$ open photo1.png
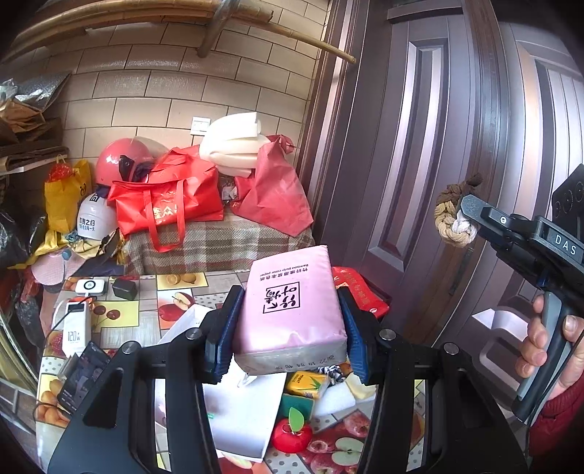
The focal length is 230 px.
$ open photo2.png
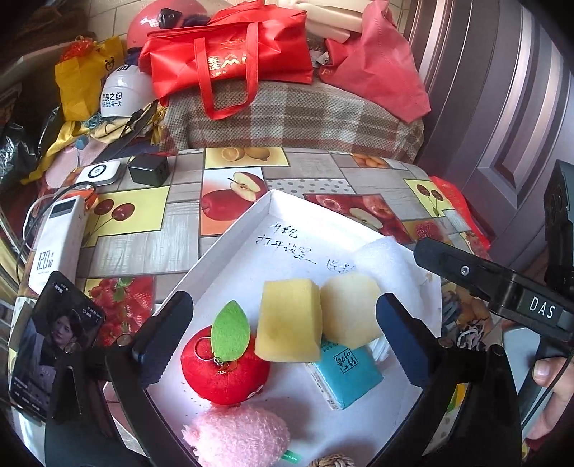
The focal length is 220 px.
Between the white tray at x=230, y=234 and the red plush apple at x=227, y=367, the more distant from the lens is the white tray.
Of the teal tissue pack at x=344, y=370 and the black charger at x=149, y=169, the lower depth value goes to the teal tissue pack.
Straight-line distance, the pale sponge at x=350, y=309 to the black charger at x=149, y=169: 33.1 cm.
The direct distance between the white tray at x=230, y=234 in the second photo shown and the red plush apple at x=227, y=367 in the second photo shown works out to 13.4 cm.
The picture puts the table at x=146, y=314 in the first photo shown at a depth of 45.7 cm.
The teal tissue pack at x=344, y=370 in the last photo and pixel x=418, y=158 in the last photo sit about 71.4 cm from each other.
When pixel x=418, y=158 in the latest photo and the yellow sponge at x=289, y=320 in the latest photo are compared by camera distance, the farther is pixel x=418, y=158 in the latest photo.
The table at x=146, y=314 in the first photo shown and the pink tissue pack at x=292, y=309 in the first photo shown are 53.0 cm apart.
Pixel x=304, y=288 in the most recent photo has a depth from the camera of 16.3 cm.
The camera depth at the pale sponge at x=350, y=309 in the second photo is 16.4 cm.
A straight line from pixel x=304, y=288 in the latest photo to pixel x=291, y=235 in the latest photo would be 12.4 cm long.
